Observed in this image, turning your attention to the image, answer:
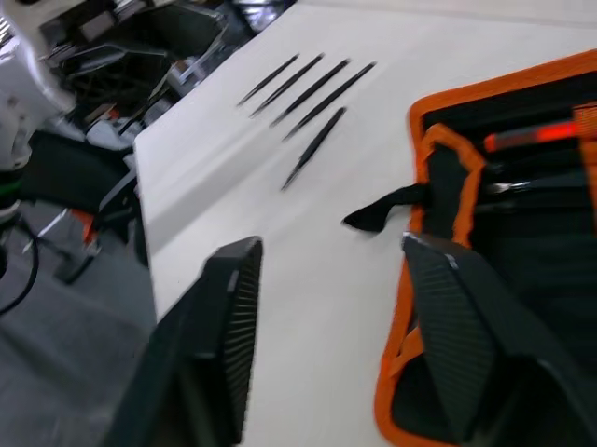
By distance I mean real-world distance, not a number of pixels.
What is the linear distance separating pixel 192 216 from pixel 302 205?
14.3 centimetres

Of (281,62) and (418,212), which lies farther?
(281,62)

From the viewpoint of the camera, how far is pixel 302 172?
32.8 centimetres

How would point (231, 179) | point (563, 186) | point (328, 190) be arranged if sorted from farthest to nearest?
point (231, 179) > point (328, 190) > point (563, 186)

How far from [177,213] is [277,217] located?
15.0 centimetres

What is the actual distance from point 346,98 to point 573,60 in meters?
0.20

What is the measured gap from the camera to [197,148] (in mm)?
481

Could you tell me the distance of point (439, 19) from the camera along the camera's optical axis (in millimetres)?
359

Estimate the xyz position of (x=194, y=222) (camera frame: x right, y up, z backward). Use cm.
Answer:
(-10.8, -0.4, -37.8)

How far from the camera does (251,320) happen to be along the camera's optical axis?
0.236ft

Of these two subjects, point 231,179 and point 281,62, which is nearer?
point 231,179

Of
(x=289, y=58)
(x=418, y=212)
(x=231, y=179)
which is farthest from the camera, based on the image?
(x=289, y=58)

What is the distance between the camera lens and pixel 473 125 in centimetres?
21.6

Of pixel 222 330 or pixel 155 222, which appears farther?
pixel 155 222

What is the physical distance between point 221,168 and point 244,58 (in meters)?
0.28

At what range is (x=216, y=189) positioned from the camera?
0.39 metres

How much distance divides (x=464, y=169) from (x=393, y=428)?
137mm

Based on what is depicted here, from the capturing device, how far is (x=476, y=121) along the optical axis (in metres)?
0.21

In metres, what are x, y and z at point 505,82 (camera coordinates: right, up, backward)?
(0.118, 0.078, -0.209)

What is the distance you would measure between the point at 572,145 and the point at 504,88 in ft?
0.16

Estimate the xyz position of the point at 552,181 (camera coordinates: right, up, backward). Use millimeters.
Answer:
(129, 19, -184)

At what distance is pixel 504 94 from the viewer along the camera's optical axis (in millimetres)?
208

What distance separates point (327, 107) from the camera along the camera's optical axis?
0.37 meters
